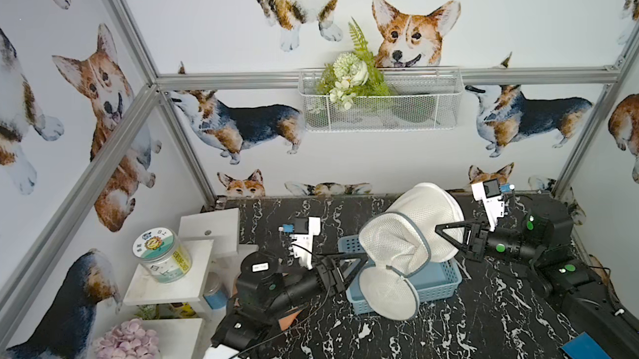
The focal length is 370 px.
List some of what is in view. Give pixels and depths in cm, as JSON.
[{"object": "green artificial fern plant", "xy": [354, 74], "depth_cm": 78.9}, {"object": "white tiered wooden shelf", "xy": [186, 312], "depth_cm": 92.7}, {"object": "pink flower bunch", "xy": [129, 345], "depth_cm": 64.2}, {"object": "green labelled round jar", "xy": [163, 256], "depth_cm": 70.6}]
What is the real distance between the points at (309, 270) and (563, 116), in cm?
88.6
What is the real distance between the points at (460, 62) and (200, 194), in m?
0.896
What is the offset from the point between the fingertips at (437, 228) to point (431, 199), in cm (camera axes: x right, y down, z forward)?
-1.4, -5.4, -1.8
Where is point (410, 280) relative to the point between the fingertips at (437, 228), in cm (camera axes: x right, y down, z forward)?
-4.5, 11.1, 6.1
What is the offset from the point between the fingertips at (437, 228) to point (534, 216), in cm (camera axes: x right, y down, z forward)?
13.2, -1.9, -13.0
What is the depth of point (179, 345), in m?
0.765
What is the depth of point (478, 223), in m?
0.660
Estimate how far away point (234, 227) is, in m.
0.948
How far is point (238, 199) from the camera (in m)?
1.253
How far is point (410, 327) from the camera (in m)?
0.937
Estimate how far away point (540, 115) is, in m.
1.066
